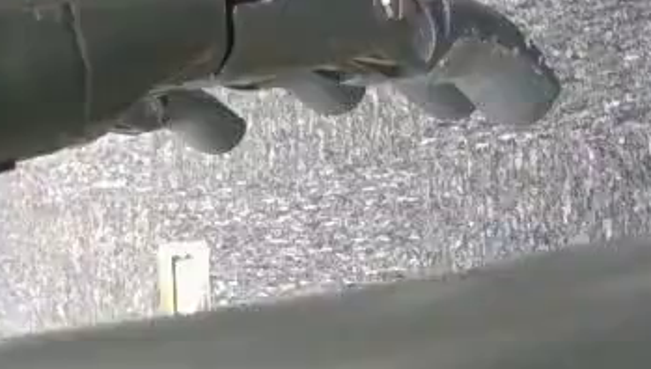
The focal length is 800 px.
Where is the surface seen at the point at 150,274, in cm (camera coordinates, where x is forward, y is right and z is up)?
(87.0, -19.3, -10.0)

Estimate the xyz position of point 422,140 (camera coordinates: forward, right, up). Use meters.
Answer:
(0.627, 0.074, 0.032)

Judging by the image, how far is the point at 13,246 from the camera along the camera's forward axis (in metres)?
1.068

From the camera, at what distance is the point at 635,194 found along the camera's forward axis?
511 millimetres

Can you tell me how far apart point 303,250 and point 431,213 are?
14.1 centimetres

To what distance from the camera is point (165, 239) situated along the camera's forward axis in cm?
85.5

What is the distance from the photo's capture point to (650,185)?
0.506 meters

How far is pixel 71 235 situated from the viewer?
0.973 metres

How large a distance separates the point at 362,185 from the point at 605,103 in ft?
0.688

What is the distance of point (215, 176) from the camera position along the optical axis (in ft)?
2.602

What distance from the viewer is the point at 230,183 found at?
0.778 meters

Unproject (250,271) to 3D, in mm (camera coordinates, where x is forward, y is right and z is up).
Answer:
(754, -71, -83)

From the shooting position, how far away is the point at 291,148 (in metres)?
0.724

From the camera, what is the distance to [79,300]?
0.957m
